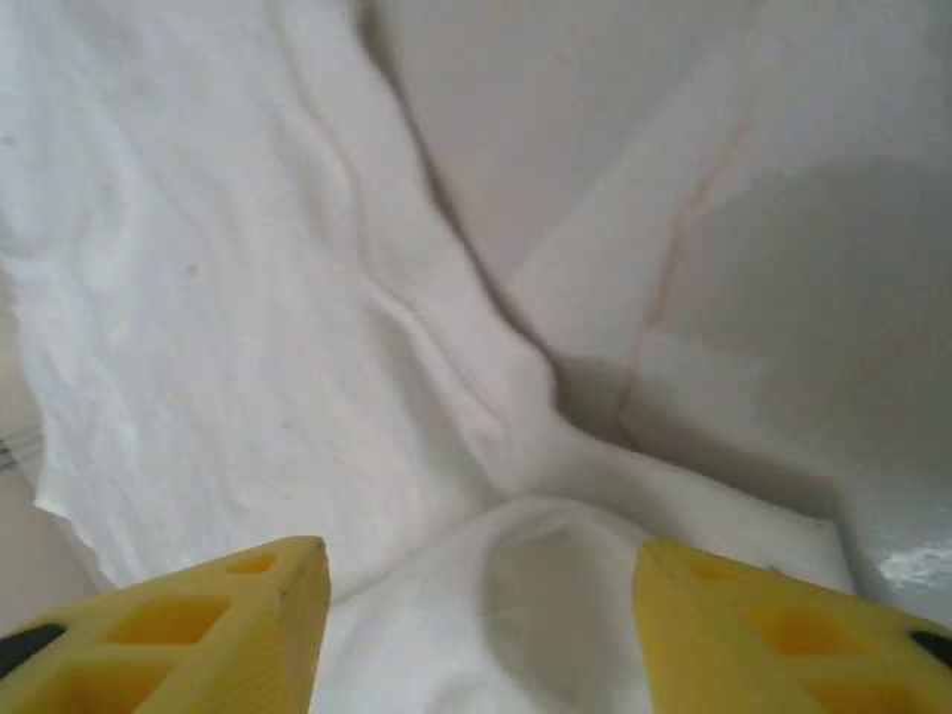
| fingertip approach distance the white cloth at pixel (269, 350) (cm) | 10.9 |
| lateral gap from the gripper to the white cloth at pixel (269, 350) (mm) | left 72 |
